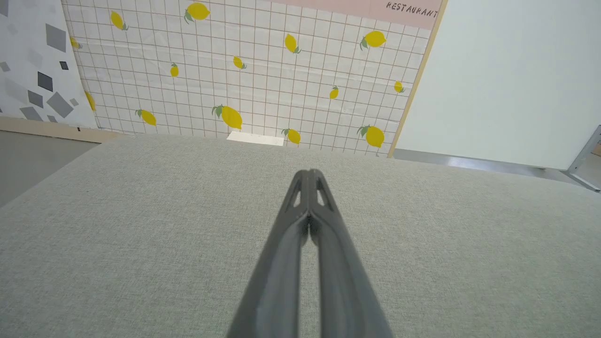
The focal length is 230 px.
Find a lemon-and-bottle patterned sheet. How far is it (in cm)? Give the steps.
Position in the image: (205, 68)
Opposite edges: (76, 55), (411, 87)
Size in pixels = sqrt((411 - 76)^2 + (87 - 55)^2) = 337 px
Physical size ≈ 124.6 cm
Distance = focal length * physical size / size in pixels = 230 * 124.6 / 337 = 85.0 cm
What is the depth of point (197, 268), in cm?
20.9
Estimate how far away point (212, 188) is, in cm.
30.7
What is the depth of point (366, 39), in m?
0.780
